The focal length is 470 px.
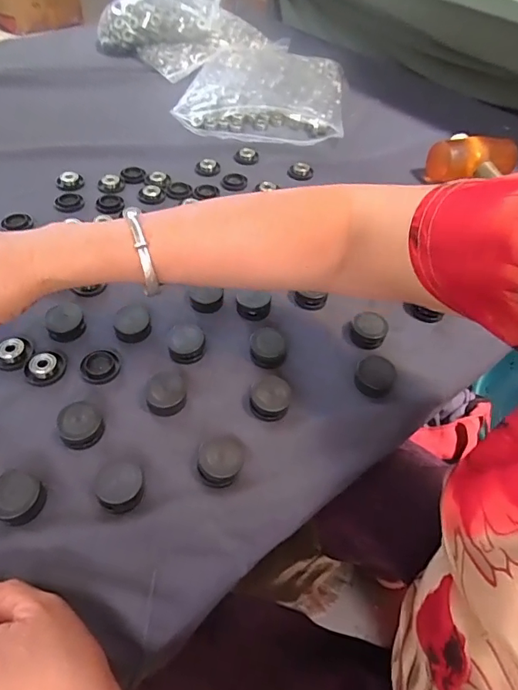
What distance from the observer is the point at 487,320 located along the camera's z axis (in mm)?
276

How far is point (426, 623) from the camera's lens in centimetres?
32.0

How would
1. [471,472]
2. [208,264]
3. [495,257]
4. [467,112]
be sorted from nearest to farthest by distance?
[495,257] < [471,472] < [208,264] < [467,112]

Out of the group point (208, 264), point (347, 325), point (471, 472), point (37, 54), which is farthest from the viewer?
point (37, 54)

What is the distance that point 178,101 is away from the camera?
68.8 centimetres

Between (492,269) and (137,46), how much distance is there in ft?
2.648

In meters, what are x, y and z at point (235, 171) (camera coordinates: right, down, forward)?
(-0.031, -0.231, 0.606)

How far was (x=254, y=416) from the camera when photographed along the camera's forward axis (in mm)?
390

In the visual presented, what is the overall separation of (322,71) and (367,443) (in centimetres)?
67.8

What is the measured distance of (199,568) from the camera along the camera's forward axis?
0.317 metres

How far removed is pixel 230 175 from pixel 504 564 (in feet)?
1.671

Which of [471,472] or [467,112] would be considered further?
[467,112]

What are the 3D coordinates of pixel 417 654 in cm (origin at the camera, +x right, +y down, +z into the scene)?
(9.9, 19.4, 31.5)

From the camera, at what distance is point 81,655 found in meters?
0.259

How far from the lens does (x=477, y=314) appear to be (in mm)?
278

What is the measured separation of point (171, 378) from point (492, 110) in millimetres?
818

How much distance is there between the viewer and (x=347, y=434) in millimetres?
382

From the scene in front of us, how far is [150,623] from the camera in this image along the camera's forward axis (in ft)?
0.958

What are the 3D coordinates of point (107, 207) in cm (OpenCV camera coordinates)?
(-17.9, -16.3, 53.5)

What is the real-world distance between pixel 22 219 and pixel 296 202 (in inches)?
13.88

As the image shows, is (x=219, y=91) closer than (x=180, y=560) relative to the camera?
No

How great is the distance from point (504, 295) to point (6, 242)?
0.303m
